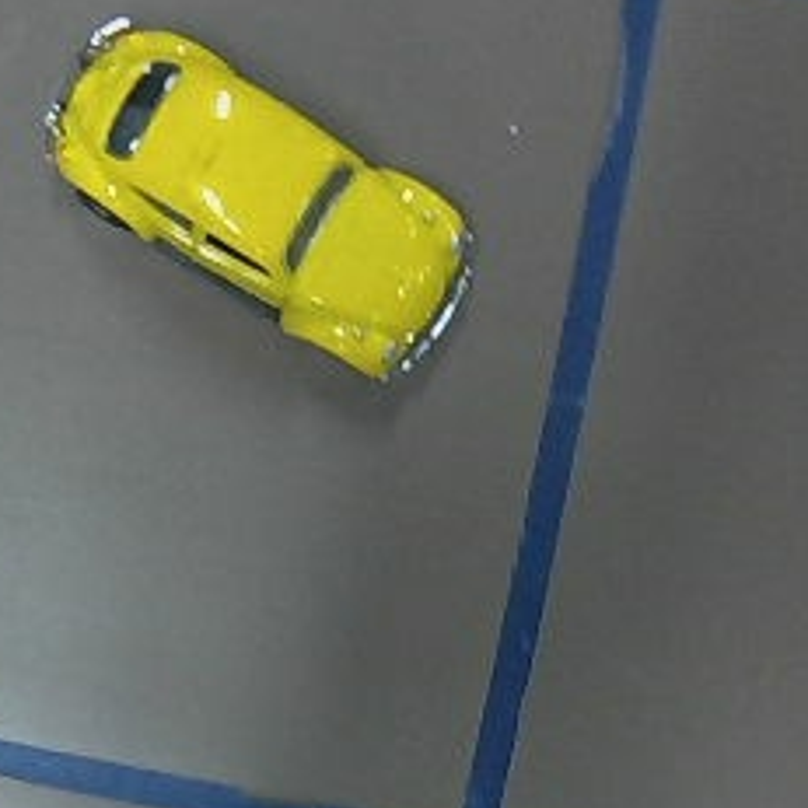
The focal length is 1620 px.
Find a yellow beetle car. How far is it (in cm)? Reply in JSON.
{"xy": [176, 148], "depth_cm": 39.8}
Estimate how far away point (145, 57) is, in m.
0.40
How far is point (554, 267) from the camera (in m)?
0.42
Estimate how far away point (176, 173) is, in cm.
39.8
